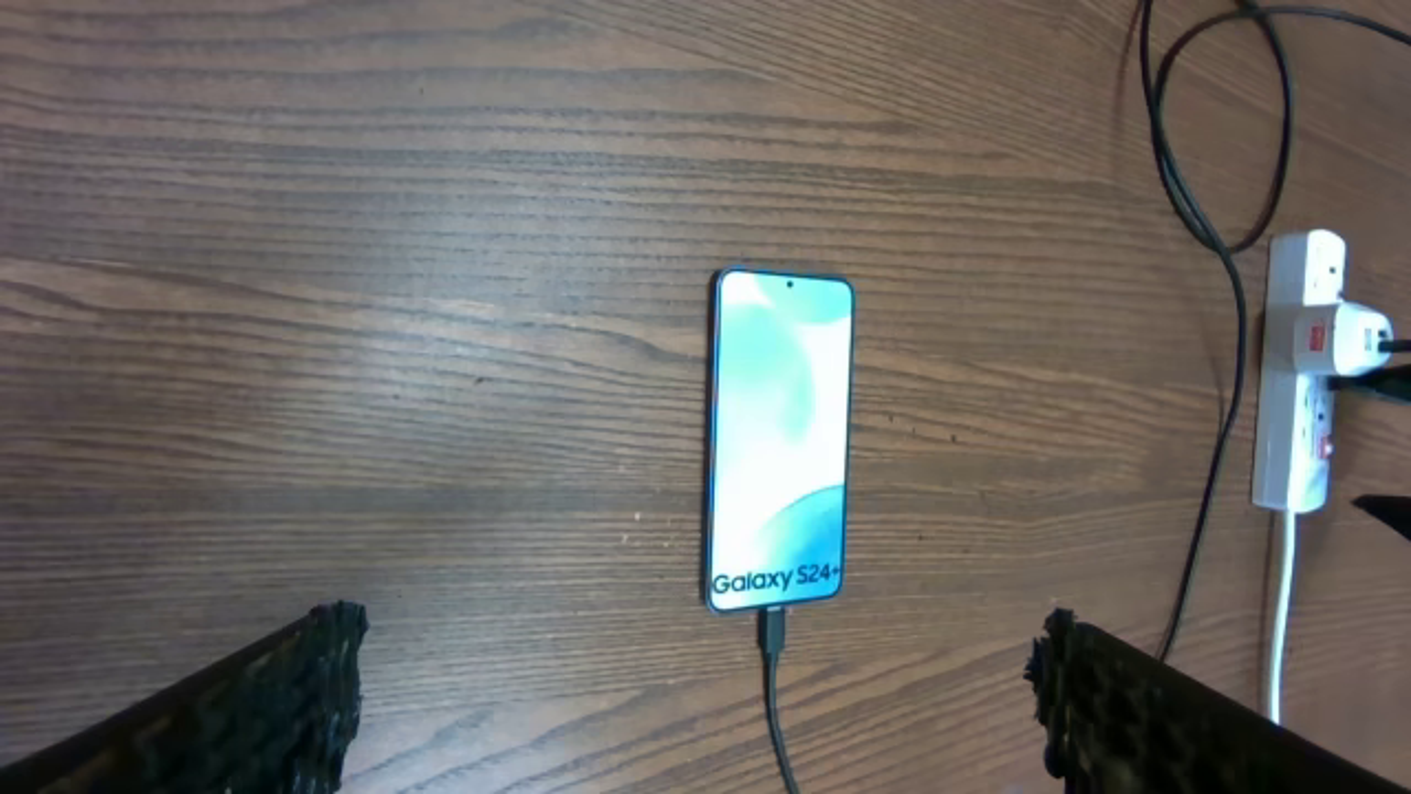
If the phone were picked up and set down at the socket, it would have traveled across the image to the right.
toward the phone, the camera-relative depth direction for the socket: closer
